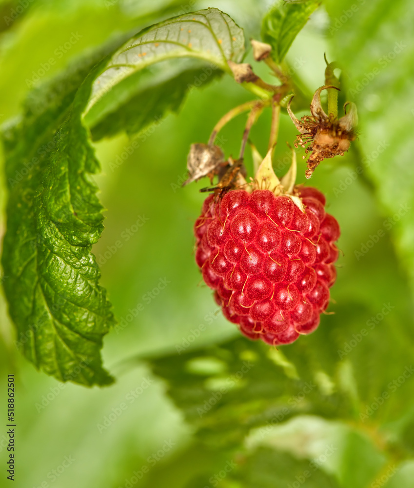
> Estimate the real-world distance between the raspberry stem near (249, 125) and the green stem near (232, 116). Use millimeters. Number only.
3
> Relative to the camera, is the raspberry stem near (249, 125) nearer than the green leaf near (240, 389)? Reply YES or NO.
YES
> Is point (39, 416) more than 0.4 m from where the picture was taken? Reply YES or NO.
NO
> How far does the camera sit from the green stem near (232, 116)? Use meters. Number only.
0.101
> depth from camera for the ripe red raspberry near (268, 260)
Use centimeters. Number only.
9.7
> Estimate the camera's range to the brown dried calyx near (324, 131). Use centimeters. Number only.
9.1
